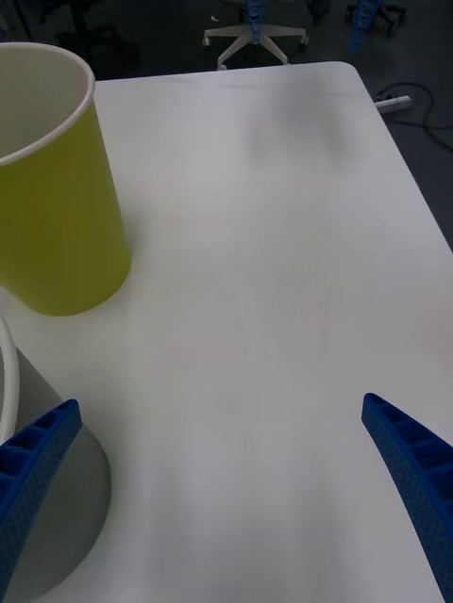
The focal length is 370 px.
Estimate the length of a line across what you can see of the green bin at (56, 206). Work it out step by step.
Real size ≈ 27.9 cm
Edge pixels: (65, 51), (65, 315)
Apparent size = 315 − 51 = 264 px
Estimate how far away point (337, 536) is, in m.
0.33
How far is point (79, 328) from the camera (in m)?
0.45
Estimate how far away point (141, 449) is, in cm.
37.3
